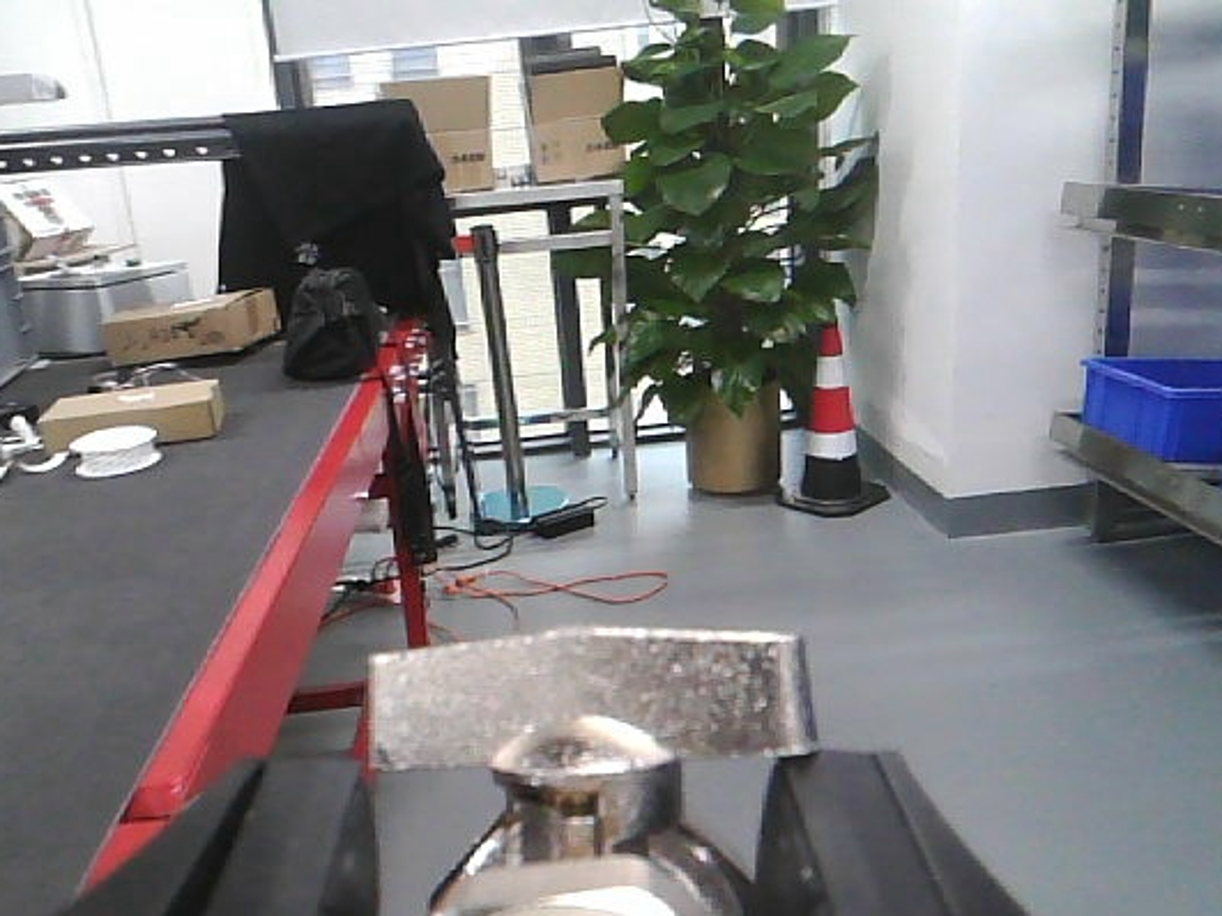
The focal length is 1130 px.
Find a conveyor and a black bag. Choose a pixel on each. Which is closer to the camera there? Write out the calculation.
Conveyor: pixel (49, 668), depth ≈ 92.7 cm
Black bag: pixel (327, 325), depth ≈ 182.7 cm
Depths: 92.7 < 182.7
Closer: conveyor
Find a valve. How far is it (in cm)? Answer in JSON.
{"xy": [590, 696], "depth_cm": 11.9}
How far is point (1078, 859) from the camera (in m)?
1.682
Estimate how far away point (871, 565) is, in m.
2.663
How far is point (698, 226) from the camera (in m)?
2.903
